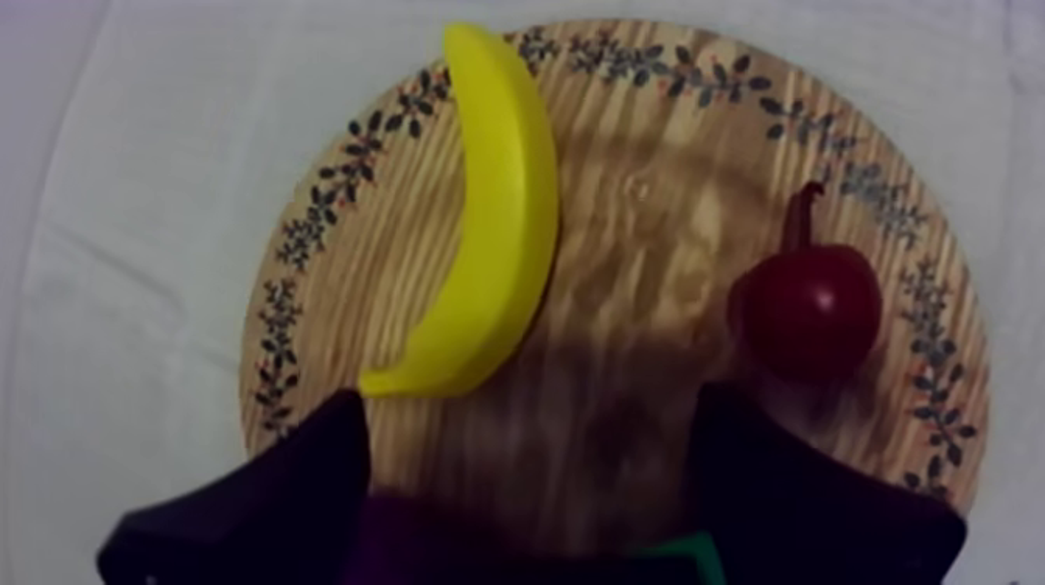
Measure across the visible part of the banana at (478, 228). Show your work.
Actual span ≈ 14.1 cm
Edges: (437, 394), (520, 58)
Span in pixels = √((520 − 437)² + (394 − 58)²) = 346 px
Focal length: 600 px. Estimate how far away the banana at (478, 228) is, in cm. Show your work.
Distance = focal length × actual span / span in pixels = 600 × 14.1 / 346 = 24.5 cm
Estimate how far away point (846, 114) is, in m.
0.20
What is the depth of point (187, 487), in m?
0.30
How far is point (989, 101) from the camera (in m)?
0.20
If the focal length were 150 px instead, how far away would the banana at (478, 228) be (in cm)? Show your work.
Distance = focal length × actual span / span in pixels = 150 × 14.1 / 346 = 6.1 cm
